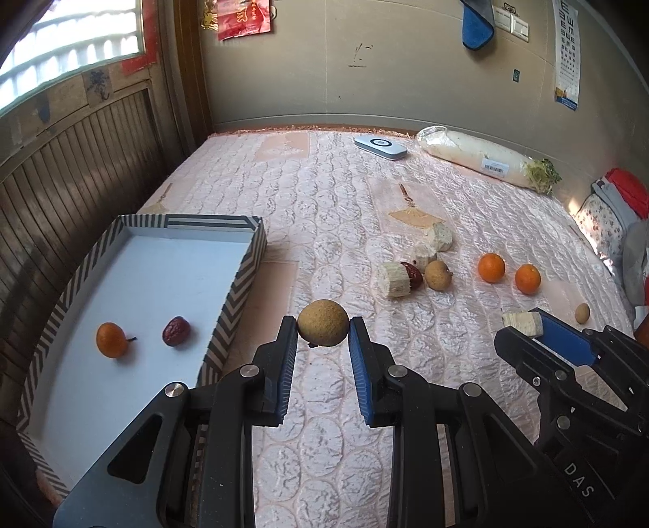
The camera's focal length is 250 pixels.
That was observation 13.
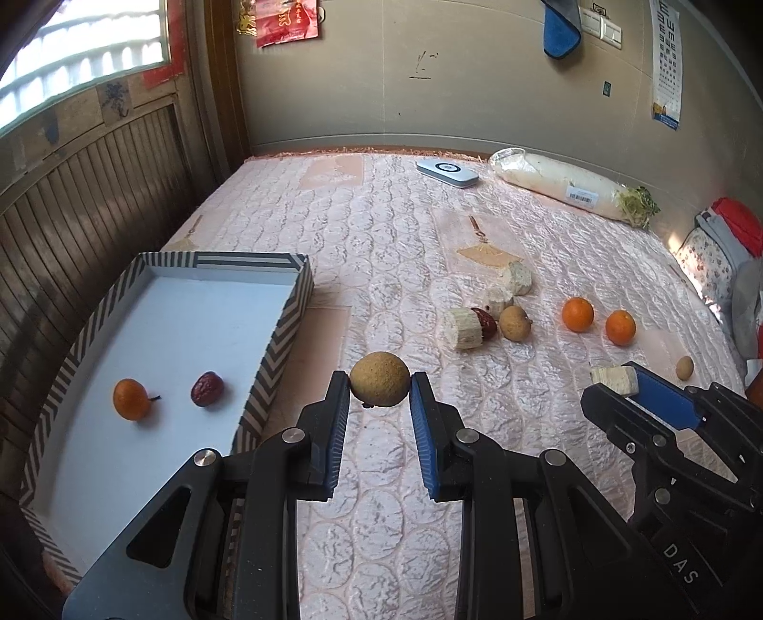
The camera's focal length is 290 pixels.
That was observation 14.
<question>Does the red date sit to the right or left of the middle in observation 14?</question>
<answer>left</answer>
